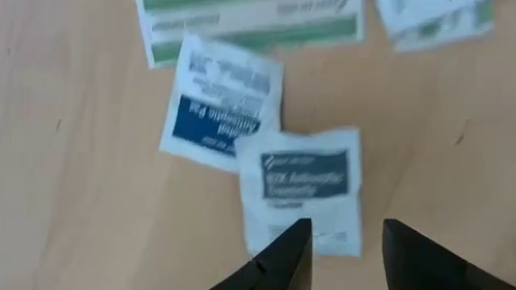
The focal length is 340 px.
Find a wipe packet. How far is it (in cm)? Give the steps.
Position in the image: (299, 169)
Endpoints: (241, 197), (358, 191)
Apparent size = √((358 − 241)² + (197 − 191)²) = 117 px
True size ≈ 4.9 cm
Distance = focal length × true size / apparent size = 340 × 4.9 / 117 = 14.2 cm
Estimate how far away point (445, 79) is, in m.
0.127
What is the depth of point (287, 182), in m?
0.137
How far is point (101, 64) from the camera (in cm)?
13.8
